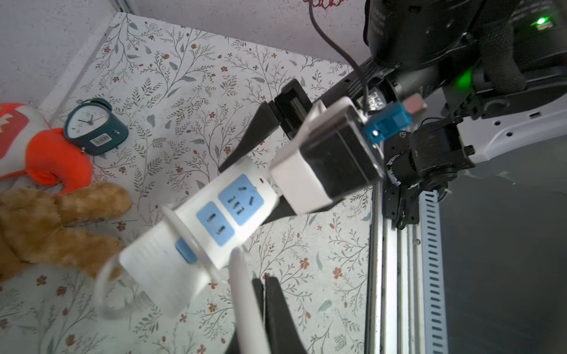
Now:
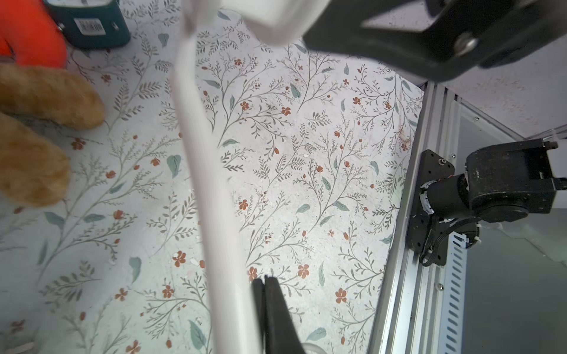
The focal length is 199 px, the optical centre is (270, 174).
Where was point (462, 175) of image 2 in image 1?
[411, 152]
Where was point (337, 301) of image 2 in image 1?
[335, 277]
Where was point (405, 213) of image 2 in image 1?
[378, 190]
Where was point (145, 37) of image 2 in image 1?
[138, 124]
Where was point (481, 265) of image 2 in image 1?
[453, 211]
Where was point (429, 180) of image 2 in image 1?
[393, 156]
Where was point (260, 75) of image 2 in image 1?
[232, 118]
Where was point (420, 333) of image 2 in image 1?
[407, 281]
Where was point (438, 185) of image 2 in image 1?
[399, 160]
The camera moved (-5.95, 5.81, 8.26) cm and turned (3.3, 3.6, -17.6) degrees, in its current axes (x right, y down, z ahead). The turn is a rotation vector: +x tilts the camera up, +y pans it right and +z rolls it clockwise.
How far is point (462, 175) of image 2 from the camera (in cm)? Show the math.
In image 1: (411, 152)
Lens distortion: small
Without the rotation = (411, 152) rotated by (-3.3, -3.6, 17.6) degrees = (392, 204)
Disparity in x = 392 - 462 = -70 px
Pixels from centre = 392 - 270 = 122 px
Depth = (focal length · move right - pixels from centre · move ahead) / disparity = (199 · (-5.95) - 122 · 8.26) / (-70) = (-1184.05 - 1007.72) / (-70) = -2191.77 / (-70) = 31.3 cm
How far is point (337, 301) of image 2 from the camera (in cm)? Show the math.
In image 1: (335, 277)
Lens distortion: small, but non-square pixels can throw off triangulation
Depth by eye ≈ 28.1 cm
